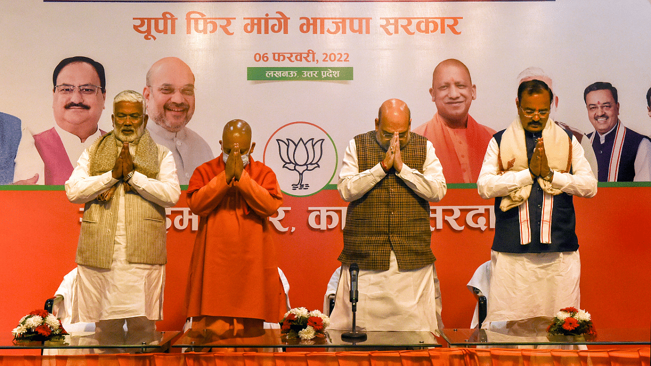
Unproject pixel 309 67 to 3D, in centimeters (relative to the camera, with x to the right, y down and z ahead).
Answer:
(-13, -96, 488)

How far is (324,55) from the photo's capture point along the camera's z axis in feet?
16.0

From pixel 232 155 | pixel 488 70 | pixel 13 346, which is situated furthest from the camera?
pixel 488 70

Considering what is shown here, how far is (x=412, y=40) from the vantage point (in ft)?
15.9

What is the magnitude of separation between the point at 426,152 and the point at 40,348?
8.05 feet

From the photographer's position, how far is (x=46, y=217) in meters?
4.86

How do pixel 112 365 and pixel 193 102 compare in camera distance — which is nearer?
pixel 112 365

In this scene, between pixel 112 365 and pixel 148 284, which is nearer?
pixel 112 365

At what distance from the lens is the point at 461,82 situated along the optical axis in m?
4.85

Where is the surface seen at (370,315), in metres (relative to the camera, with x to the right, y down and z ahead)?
(0.28, 0.84, 3.72)

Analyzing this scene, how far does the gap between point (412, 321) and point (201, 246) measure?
139cm

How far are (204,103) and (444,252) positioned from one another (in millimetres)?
2337

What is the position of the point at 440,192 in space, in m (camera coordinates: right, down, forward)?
(0.72, 0.06, 3.69)

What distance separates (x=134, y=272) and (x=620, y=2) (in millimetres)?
4309

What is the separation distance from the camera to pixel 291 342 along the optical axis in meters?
2.90

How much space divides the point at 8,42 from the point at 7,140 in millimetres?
812

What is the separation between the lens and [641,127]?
478cm

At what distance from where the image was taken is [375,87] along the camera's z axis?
192 inches

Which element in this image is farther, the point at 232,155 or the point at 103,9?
the point at 103,9

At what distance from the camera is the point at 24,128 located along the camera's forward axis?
15.8ft

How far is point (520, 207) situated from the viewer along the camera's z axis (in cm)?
370

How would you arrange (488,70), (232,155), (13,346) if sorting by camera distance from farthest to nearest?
1. (488,70)
2. (232,155)
3. (13,346)

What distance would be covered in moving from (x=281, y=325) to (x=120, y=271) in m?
1.10
